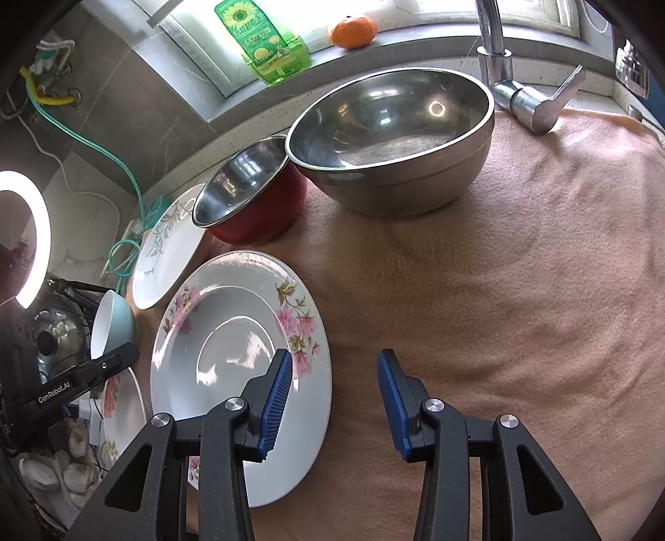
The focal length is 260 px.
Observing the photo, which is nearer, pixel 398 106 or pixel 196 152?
pixel 398 106

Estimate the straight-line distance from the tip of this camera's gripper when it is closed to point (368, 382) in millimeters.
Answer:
32

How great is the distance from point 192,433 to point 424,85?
249mm

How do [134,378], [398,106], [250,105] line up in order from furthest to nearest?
[250,105]
[134,378]
[398,106]

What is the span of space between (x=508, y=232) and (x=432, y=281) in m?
0.07

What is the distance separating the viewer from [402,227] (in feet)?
0.57

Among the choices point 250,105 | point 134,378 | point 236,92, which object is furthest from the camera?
point 236,92

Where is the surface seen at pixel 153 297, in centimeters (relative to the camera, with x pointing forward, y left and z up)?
(27.2, 23.3, -1.0)

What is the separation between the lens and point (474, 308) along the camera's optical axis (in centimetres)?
13.7

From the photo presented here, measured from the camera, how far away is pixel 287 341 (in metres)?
0.16

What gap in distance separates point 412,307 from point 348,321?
0.04m

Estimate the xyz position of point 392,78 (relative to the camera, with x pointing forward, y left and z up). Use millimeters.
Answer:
(158, -49, 177)

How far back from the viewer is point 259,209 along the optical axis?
0.18 meters

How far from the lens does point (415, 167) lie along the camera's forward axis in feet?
0.35

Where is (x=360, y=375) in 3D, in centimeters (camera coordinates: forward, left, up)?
(15.0, -1.6, -5.2)

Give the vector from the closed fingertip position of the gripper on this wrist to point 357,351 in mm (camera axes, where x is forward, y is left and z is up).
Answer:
(27, -13, -1)

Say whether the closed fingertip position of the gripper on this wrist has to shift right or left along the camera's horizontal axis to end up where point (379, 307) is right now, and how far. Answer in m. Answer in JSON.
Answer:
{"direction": "right", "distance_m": 0.027}

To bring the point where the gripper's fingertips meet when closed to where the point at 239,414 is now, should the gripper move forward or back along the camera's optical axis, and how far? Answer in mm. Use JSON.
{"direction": "back", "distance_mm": 59}

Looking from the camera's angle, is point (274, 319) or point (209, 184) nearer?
point (274, 319)

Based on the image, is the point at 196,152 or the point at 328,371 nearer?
the point at 328,371

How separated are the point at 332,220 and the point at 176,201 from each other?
0.898 ft

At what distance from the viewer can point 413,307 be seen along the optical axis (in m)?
0.15

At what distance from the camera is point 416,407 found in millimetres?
69

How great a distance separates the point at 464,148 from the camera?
0.10m

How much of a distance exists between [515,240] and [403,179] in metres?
0.09

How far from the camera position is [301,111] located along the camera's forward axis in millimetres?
348

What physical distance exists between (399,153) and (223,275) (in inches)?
6.75
